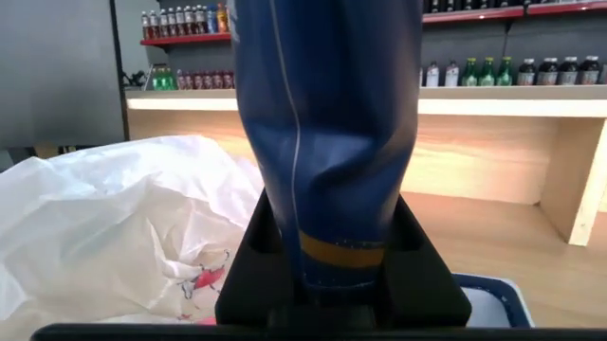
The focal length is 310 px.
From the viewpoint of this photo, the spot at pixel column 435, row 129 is 480 mm away.
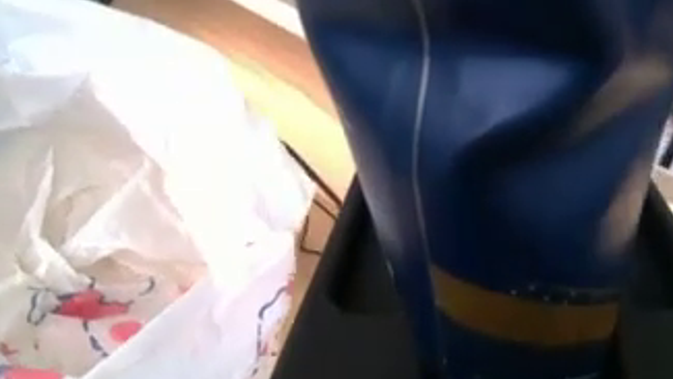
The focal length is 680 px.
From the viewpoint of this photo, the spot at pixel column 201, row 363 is 267 mm away.
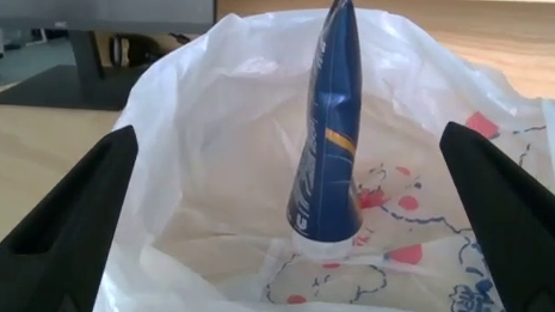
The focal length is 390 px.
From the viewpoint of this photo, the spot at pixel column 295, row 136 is 375 mm away.
